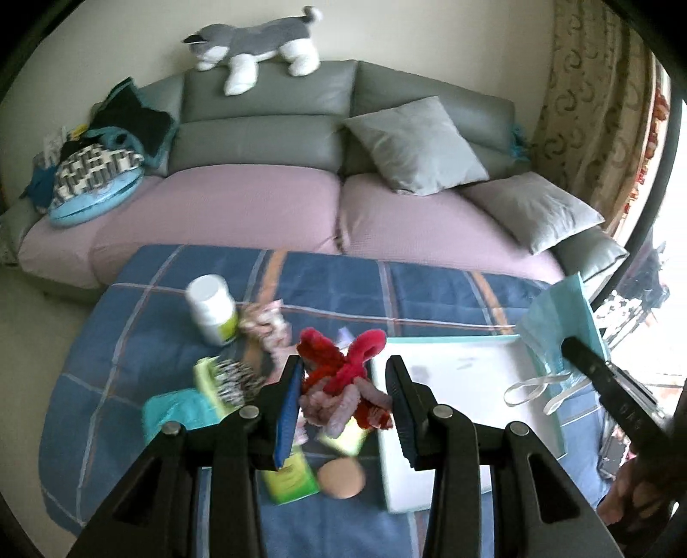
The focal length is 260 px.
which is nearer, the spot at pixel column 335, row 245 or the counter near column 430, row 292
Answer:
The counter near column 430, row 292.
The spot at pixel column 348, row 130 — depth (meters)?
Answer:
0.883 m.
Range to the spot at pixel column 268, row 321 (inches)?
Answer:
13.7 in.
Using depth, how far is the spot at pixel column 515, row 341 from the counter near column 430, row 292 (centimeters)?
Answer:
18.7 cm.
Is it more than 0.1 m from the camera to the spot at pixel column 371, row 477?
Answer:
Yes.
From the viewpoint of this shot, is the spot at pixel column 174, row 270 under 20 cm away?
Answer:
No.
